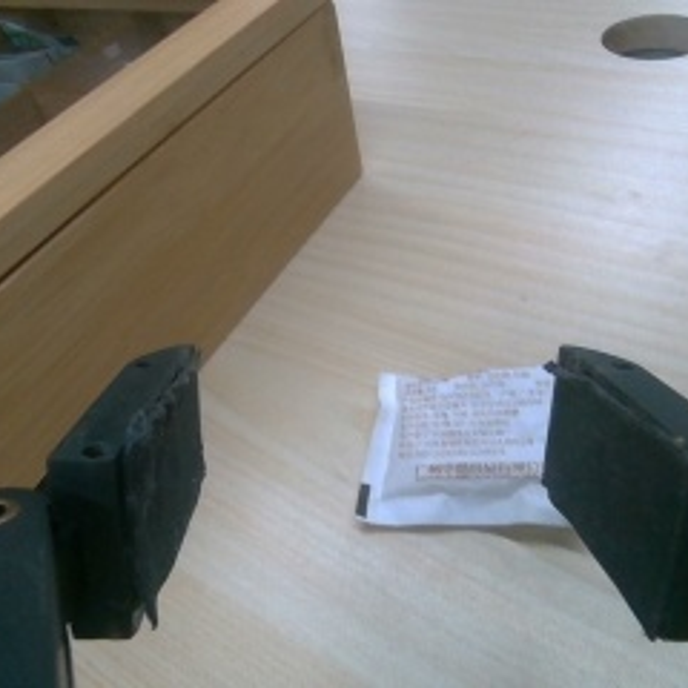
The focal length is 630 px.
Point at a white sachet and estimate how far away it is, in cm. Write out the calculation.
Pixel: (457, 445)
Opposite edges: (461, 376), (461, 526)
Span in pixels = 526 - 376 = 150 px
Actual span ~ 4.1 cm
Depth = focal length * actual span / span in pixels = 630 * 4.1 / 150 = 17.2 cm
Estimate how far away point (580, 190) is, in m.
0.243
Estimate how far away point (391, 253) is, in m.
0.239
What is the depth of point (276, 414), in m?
0.199
